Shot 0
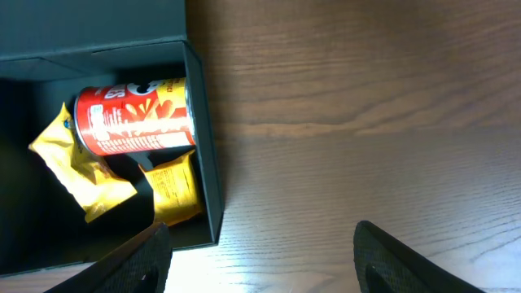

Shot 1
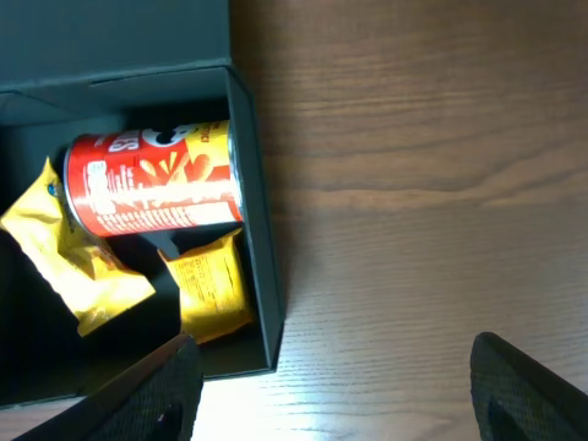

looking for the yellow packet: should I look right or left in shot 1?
Left.

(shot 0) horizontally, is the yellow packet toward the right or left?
Left.

